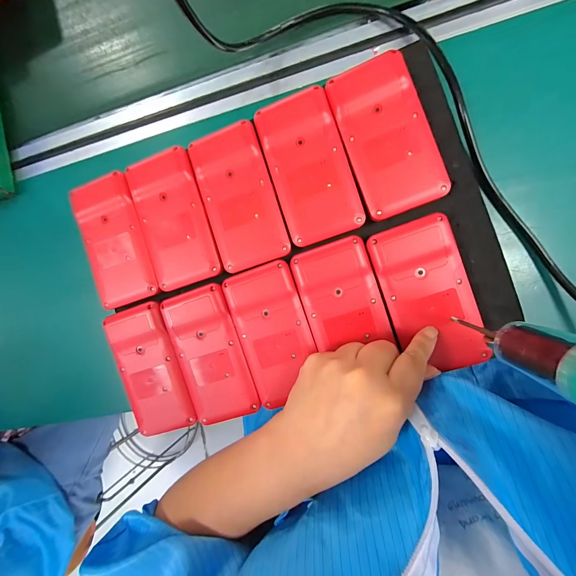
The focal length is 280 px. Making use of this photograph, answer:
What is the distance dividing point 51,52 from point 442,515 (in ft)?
1.973

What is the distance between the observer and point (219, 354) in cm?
24.7

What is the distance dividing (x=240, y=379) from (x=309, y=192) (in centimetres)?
17.1

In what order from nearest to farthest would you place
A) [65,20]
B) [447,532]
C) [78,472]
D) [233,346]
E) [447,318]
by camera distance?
[447,532]
[447,318]
[233,346]
[65,20]
[78,472]

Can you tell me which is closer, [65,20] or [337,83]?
[337,83]

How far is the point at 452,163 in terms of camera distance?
0.729 ft

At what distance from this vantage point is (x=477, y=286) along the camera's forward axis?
0.737 ft

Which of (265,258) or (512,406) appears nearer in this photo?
(512,406)

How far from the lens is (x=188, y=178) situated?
246 mm

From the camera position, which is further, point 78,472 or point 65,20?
point 78,472

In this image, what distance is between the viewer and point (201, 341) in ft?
0.820

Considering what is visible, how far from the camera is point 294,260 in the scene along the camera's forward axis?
0.756 feet

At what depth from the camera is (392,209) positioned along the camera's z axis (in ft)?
0.723

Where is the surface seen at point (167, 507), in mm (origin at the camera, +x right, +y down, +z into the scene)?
(-102, 187, 237)

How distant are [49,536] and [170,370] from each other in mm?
539

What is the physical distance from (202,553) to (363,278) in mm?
230

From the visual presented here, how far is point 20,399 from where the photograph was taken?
1.638 ft

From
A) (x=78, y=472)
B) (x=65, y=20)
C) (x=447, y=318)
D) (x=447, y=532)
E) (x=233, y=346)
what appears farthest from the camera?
(x=78, y=472)

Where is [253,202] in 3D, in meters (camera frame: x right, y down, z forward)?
(-0.029, -0.073, 0.237)

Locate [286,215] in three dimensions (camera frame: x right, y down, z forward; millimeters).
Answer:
(-1, -61, 233)

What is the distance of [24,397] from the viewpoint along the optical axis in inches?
19.86

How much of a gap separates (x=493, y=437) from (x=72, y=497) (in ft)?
2.462

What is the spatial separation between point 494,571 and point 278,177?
0.941 feet
